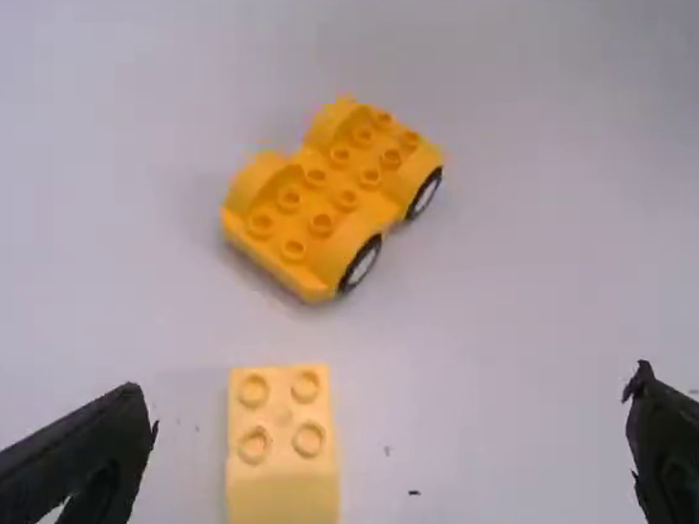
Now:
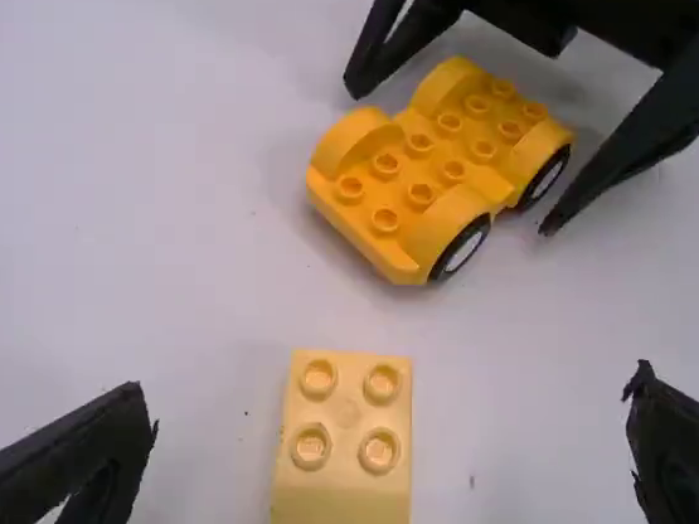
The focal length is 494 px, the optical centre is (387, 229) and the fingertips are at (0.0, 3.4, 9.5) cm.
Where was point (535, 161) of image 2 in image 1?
[415, 183]
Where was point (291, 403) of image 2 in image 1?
[234, 413]
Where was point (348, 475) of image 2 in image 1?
[287, 463]
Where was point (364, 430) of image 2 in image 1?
[296, 425]
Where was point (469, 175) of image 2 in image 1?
[360, 201]
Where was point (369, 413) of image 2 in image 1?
[298, 411]
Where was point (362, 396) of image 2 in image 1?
[291, 399]
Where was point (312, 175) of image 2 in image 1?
[227, 216]
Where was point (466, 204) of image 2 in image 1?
[361, 227]
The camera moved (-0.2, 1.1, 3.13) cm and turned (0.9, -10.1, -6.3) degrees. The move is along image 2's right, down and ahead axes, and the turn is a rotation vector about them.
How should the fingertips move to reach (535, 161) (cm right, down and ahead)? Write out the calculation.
Match in image 1: (415, 183)
Lens distortion: small
Without the rotation = (415, 183) rotated by (-0.9, 10.1, 6.3) degrees = (509, 198)
Shift in y = 198 - 161 = 37 px
Pixels from centre = 198 - 229 = -31 px
Depth = (focal length * move down - pixels from centre * move ahead) / shift = (494 * 1.1 - (-31) * 3.13) / 37 = (543.4 - (-97.03)) / 37 = 640.43 / 37 = 17.3 cm
Right of the camera = (x - centre x) * depth / focal length = (535 - 387) * 17.3 / 494 = 5.2 cm
Down from the camera = (y - centre y) * depth / focal length = (161 - 229) * 17.3 / 494 = -2.4 cm
Offset = (right, down, depth) - fingertips = (5.2, -2.4, 17.3) - (0.0, 3.4, 9.5) = (5.2, -5.8, 7.8) cm
Is that point where the fingertips would close? no
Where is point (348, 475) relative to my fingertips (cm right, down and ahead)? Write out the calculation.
Match in image 1: (287, 463)
Lens distortion: small
Without the rotation = (287, 463) rotated by (-0.9, 10.1, 6.3) degrees = (350, 459)
Shift in y = 459 - 475 = -16 px
Pixels from centre = 459 - 229 = 230 px
Depth = (focal length * move down - pixels from centre * move ahead) / shift = (494 * 1.1 - 230 * 3.13) / (-16) = (543.4 - 719.9) / (-16) = -176.5 / (-16) = 11.0 cm
Right of the camera = (x - centre x) * depth / focal length = (348 - 387) * 11.0 / 494 = -0.9 cm
Down from the camera = (y - centre y) * depth / focal length = (475 - 229) * 11.0 / 494 = 5.5 cm
Offset = (right, down, depth) - fingertips = (-0.9, 5.5, 11.0) - (0.0, 3.4, 9.5) = (-0.9, 2.1, 1.5) cm
Is that point where the fingertips would close? no
